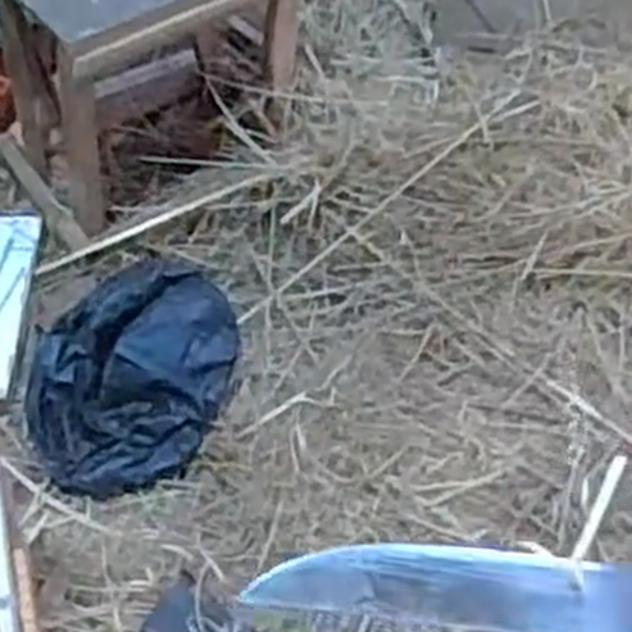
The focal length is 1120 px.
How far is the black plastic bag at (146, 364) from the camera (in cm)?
101.4
